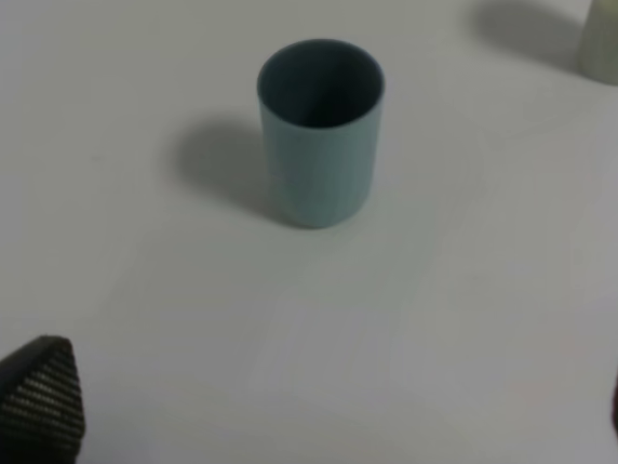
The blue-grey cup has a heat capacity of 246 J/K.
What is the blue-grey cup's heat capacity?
The blue-grey cup's heat capacity is 246 J/K.
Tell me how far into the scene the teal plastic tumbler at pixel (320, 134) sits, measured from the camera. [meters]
0.304m
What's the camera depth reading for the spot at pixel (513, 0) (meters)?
0.495m
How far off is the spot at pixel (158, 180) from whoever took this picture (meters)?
0.410m
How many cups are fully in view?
There is one cup fully in view.
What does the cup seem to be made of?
It seems to be made of plastic.
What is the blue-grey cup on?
The blue-grey cup is on a pale, smooth surface.
